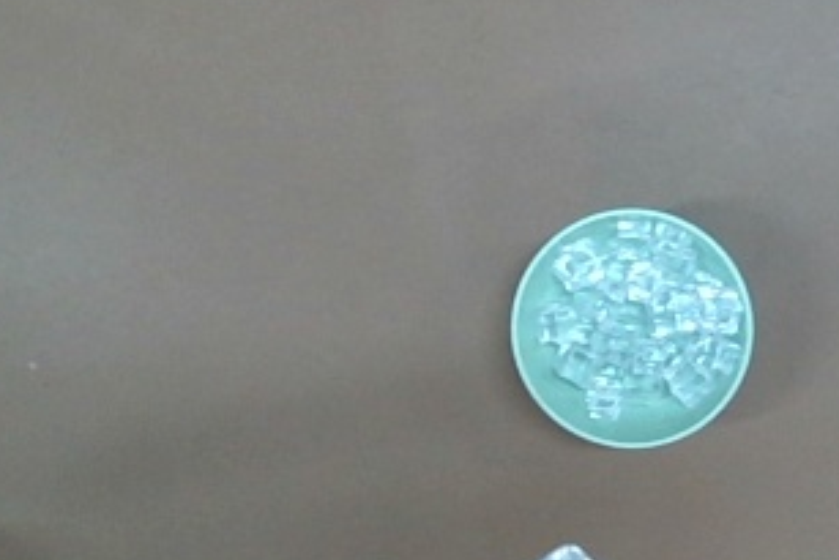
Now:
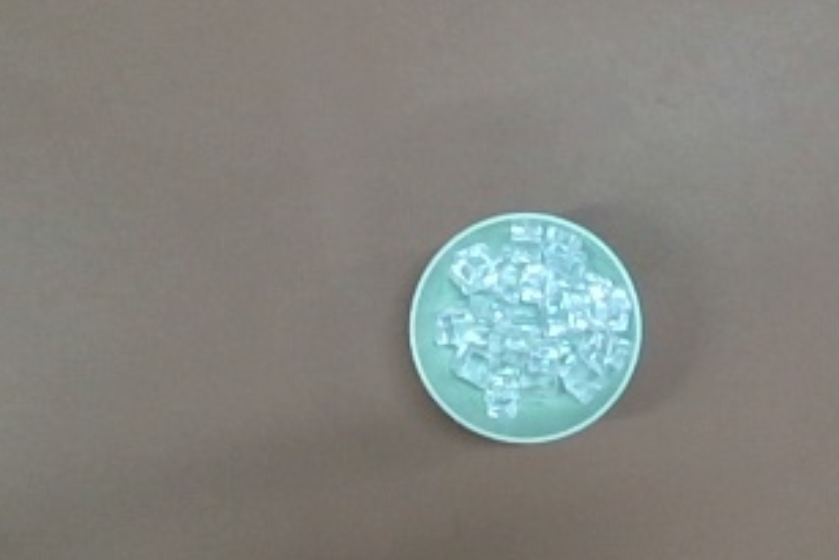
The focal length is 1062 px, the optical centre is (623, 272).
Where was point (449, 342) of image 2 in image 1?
[551, 340]
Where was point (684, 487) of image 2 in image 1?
[791, 497]
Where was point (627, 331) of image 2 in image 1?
[737, 334]
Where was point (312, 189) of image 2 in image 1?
[415, 178]
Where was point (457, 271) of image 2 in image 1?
[561, 267]
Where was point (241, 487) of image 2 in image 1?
[339, 479]
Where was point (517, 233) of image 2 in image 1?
[625, 229]
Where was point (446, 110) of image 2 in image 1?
[553, 98]
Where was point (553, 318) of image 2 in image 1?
[659, 318]
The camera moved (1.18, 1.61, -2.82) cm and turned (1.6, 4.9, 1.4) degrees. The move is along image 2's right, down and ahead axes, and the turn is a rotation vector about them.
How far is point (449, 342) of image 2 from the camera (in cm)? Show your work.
In image 1: (551, 340)
Lens distortion: small
Corrected for the turn = (551, 340) rotated by (-1.6, -4.9, -1.4) degrees = (461, 374)
Disparity in y = 374 - 342 = 32 px
Pixels from centre = 374 - 272 = 102 px
Depth = (focal length × move down - pixels from centre × move ahead) / disparity = (1062 × 1.61 - 102 × (-2.82)) / 32 = (1709.82 - (-287.64)) / 32 = 1997.46 / 32 = 62.4 cm
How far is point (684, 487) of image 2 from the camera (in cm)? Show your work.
In image 1: (791, 497)
Lens distortion: small
Corrected for the turn = (791, 497) rotated by (-1.6, -4.9, -1.4) degrees = (705, 523)
Disparity in y = 523 - 487 = 36 px
Pixels from centre = 523 - 272 = 251 px
Depth = (focal length × move down - pixels from centre × move ahead) / disparity = (1062 × 1.61 - 251 × (-2.82)) / 36 = (1709.82 - (-707.82)) / 36 = 2417.64 / 36 = 67.2 cm
